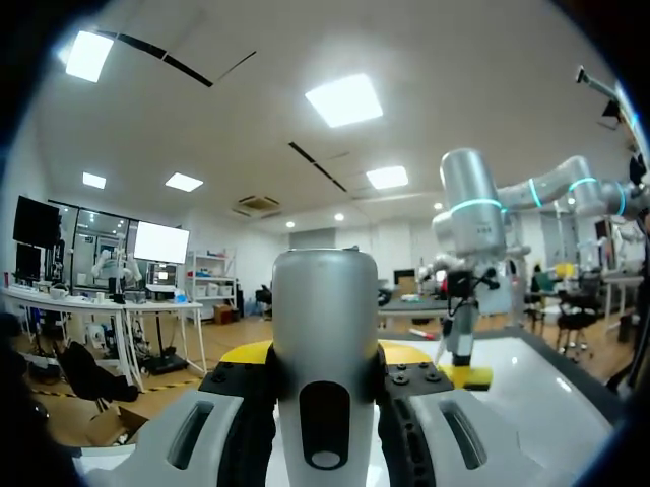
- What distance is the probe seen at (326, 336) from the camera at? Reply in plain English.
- From the lens, the probe seen at (326, 336) is about 7.5 centimetres away.
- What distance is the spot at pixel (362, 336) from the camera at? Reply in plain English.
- From the lens, the spot at pixel (362, 336) is about 7.9 centimetres away.
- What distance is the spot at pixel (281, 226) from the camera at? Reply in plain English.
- From the lens, the spot at pixel (281, 226) is about 559.3 centimetres away.
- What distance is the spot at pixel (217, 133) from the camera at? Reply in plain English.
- From the lens, the spot at pixel (217, 133) is about 201.8 centimetres away.
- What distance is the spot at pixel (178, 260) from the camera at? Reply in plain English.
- From the lens, the spot at pixel (178, 260) is about 181.9 centimetres away.
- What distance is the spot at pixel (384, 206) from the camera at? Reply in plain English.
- From the lens, the spot at pixel (384, 206) is about 439.4 centimetres away.
